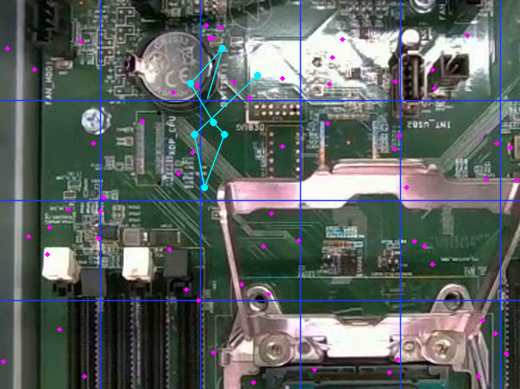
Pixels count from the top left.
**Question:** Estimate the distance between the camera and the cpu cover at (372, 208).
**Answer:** 15.8 cm

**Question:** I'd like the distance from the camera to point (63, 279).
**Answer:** 15.0 cm

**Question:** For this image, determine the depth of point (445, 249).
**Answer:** 15.6 cm

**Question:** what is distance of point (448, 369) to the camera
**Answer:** 15.0 cm

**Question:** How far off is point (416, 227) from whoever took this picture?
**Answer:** 15.7 cm

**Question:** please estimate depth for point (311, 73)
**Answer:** 16.3 cm

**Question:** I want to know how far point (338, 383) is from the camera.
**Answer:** 15.0 cm

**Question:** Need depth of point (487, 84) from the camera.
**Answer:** 15.8 cm

